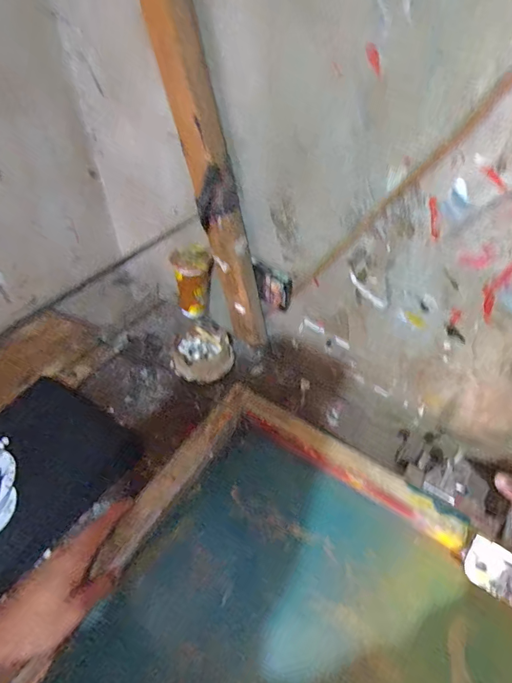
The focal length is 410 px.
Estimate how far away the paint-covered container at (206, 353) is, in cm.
64.2
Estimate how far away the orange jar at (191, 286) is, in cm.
70.5
